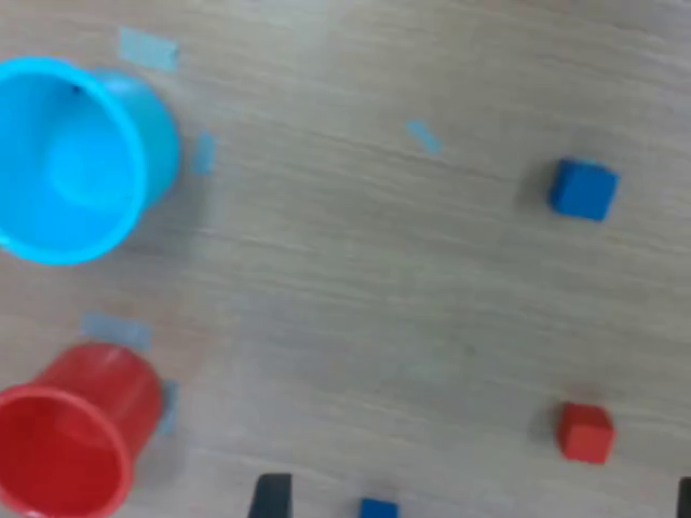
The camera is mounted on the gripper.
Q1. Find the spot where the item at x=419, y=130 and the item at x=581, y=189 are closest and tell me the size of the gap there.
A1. 63 mm.

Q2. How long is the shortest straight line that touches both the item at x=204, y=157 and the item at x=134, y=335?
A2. 109 mm.

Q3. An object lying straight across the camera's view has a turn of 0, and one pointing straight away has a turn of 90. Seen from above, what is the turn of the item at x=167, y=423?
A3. 78 degrees.

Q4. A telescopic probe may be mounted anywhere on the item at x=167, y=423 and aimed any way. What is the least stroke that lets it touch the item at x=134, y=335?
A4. 24 mm.

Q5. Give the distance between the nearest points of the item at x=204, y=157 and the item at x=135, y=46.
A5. 37 mm.

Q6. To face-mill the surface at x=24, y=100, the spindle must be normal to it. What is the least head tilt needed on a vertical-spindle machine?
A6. 83 degrees.

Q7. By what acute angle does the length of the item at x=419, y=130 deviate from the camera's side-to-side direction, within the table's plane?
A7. 44 degrees.

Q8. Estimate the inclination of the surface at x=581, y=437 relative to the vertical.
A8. 88 degrees.

